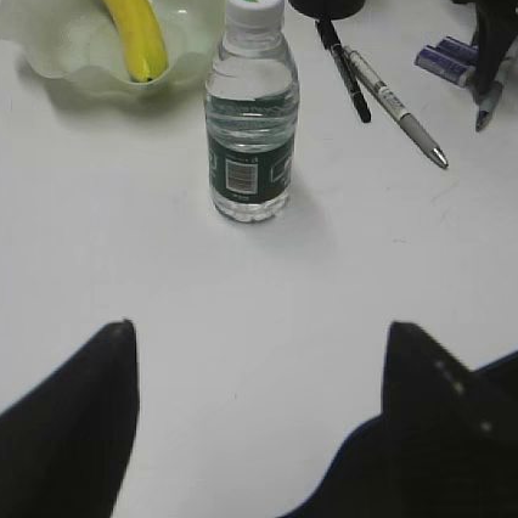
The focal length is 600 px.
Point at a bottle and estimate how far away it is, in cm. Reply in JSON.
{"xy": [252, 111], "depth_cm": 34.4}
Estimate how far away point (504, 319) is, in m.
0.380
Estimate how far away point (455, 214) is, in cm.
43.1
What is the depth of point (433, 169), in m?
0.458
